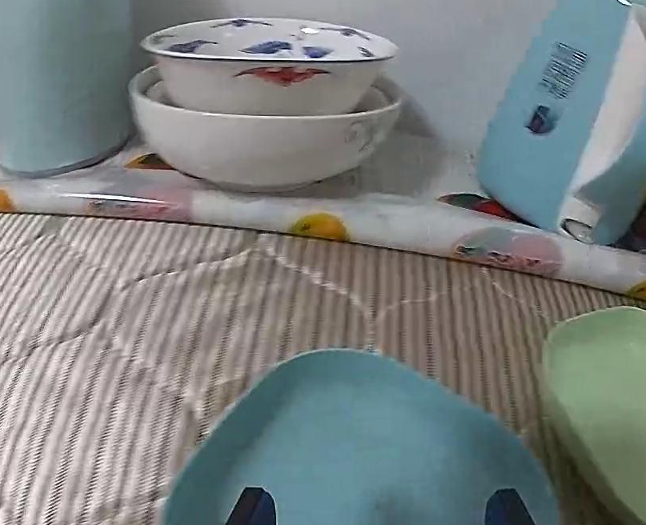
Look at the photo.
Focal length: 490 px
Q: What's the straight distance from the green square plate near 645,419 over to point 250,162?
A: about 11.3 inches
Q: How far is point 140,327 from where the picture was taken?
A: about 10.1 inches
Q: In this picture, how far from the camera is the blue square plate near 365,507?
A: about 7.2 inches
Q: The blue thermos jug near 57,34 or the green square plate near 645,419: which one is nearer the camera?
A: the green square plate
Q: Depth reading at point 602,460?
A: about 8.6 inches
Q: Say whether point 502,54 sits closer to the lens than point 488,252 does.
A: no
Q: In this picture, how far from the camera is point 363,336?
A: about 10.5 inches
